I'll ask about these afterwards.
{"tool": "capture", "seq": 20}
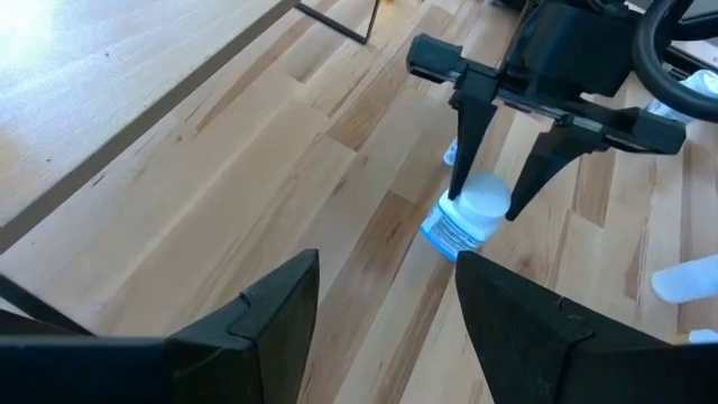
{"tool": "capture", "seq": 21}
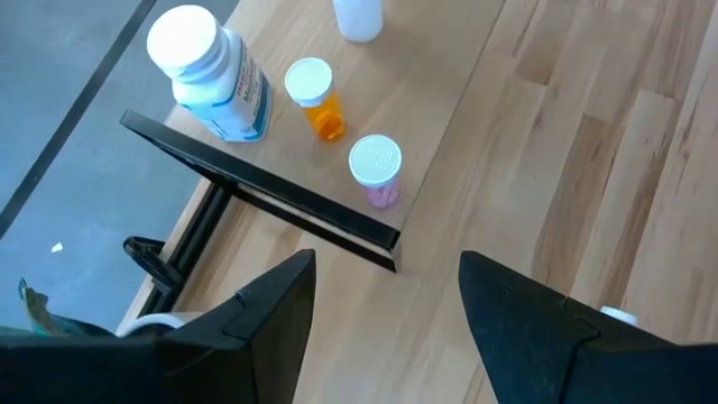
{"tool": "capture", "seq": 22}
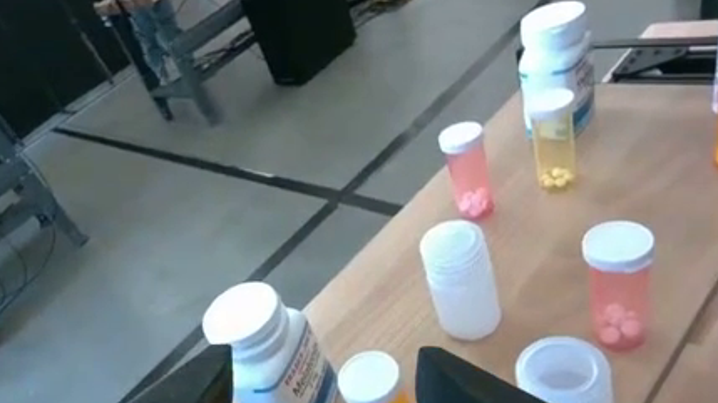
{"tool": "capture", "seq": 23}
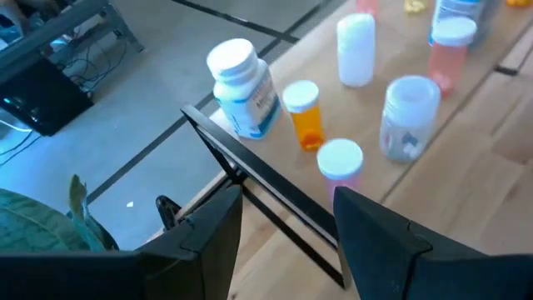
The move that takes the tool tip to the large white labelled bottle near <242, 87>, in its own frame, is 3 centimeters left, 3 centimeters up and 13 centimeters forward.
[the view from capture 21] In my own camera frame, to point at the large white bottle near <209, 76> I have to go up.
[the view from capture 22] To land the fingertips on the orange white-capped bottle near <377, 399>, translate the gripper 3 centimeters right, 7 centimeters down and 9 centimeters forward.
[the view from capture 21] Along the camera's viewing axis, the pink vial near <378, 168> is 18 centimeters out.
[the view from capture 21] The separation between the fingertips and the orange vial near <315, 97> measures 12 centimeters.
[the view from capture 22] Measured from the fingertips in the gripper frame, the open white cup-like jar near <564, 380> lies 9 centimeters right, 5 centimeters down and 8 centimeters forward.
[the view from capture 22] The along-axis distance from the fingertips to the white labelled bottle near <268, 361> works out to 13 centimeters.
